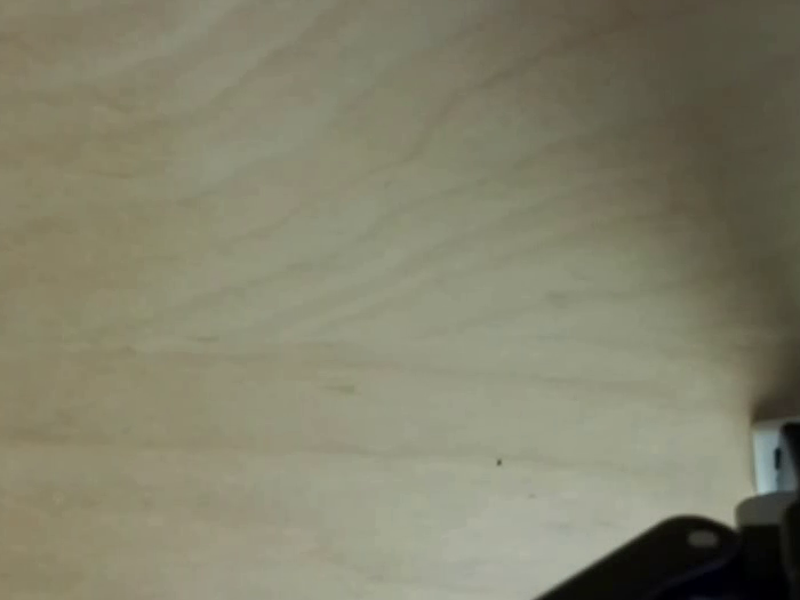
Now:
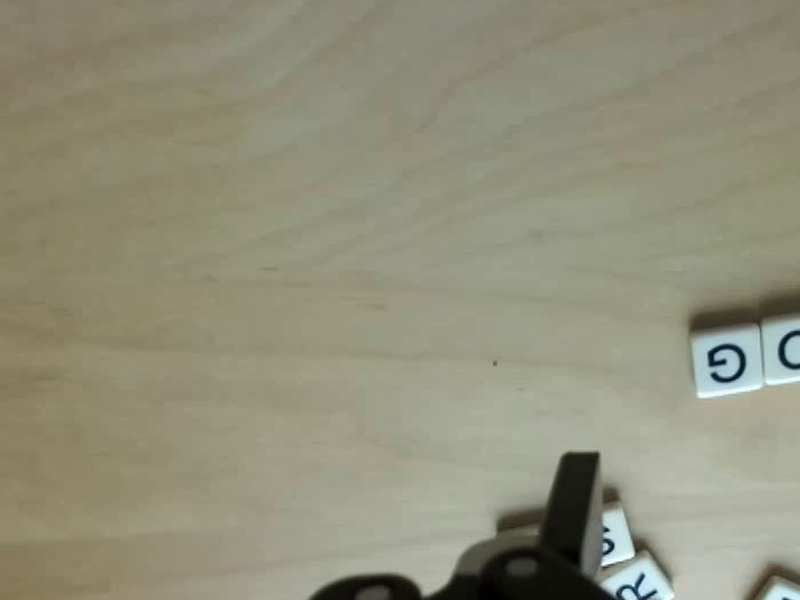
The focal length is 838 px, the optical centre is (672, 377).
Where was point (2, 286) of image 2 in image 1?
out of view
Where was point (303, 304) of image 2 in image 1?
[250, 385]
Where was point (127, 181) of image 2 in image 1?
[18, 223]
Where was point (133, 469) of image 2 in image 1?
[27, 594]
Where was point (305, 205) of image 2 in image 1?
[254, 256]
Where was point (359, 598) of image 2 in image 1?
on the gripper
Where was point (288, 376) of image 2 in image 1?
[230, 478]
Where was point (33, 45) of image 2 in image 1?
out of view
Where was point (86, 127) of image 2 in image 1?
out of view
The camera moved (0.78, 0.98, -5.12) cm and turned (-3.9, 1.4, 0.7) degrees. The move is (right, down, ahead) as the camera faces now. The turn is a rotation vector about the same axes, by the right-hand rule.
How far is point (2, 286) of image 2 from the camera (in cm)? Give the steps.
Match in image 1: out of view, so can't triangulate
Depth by eye ≈ 19.6 cm
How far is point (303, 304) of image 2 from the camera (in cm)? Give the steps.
Match in image 1: (250, 385)
Lens distortion: small
Corrected for the turn = (250, 385) rotated by (3.9, -1.4, -0.7) degrees = (223, 333)
Parallax in x = 223 − 303 = -80 px
Pixels from centre = 223 − 672 = -449 px
Depth = (focal length × move right − pixels from centre × move ahead) ÷ parallax = (838 × 0.78 − (-449) × (-5.12)) ÷ (-80) = (653.64 − 2298.88) ÷ (-80) = -1645.24 ÷ (-80) = 20.6 cm
